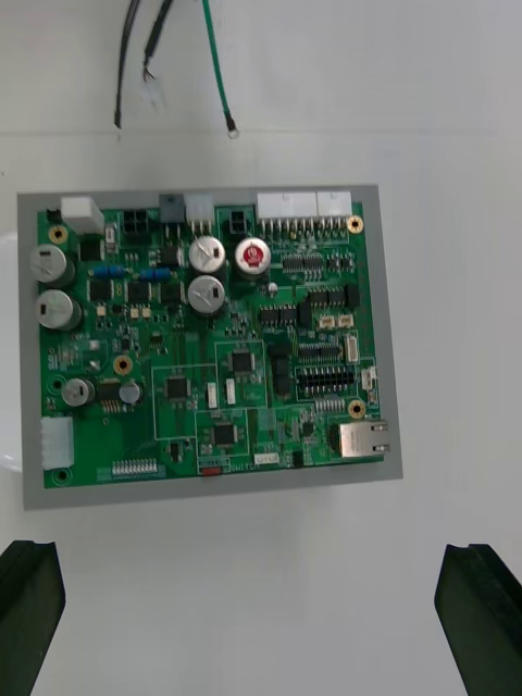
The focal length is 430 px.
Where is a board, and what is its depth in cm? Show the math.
Location: (296, 361)
Edges: (40, 349), (373, 338)
Apparent size = sqrt((373 - 40)^2 + (349 - 338)^2) = 333 px
True size ≈ 17.1 cm
Distance = focal length * true size / apparent size = 430 * 17.1 / 333 = 22.1 cm
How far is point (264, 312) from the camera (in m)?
0.223
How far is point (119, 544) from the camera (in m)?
0.344
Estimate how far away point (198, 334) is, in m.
0.222
